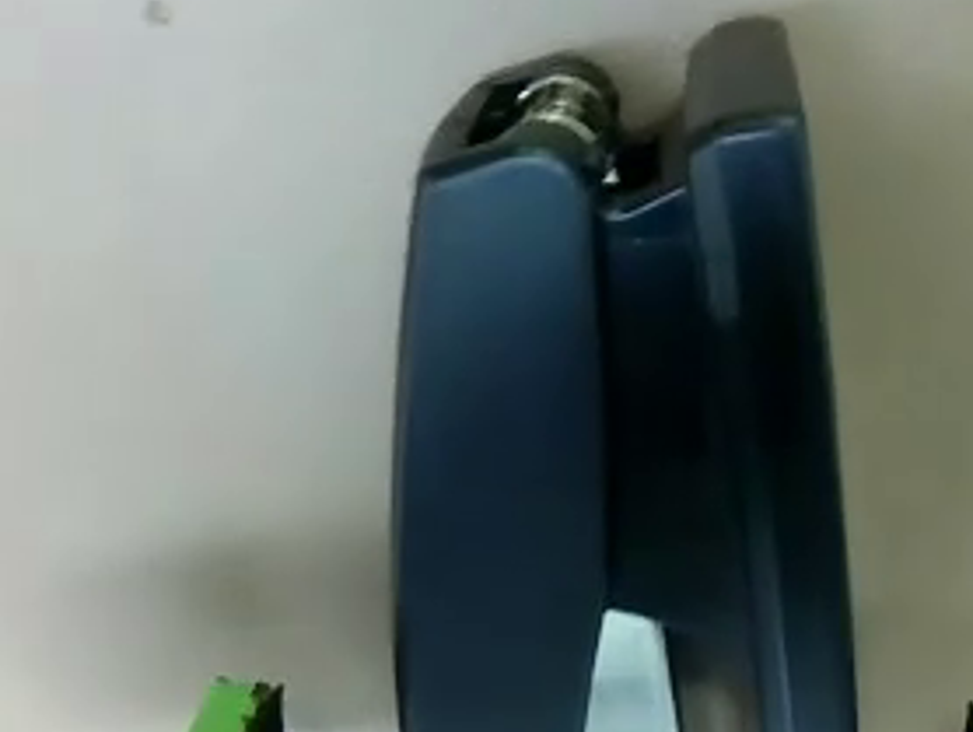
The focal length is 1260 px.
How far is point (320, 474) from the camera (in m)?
0.147
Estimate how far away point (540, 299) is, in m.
0.102
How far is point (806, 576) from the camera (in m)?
0.111
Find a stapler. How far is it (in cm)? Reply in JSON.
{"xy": [621, 481], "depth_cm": 11.1}
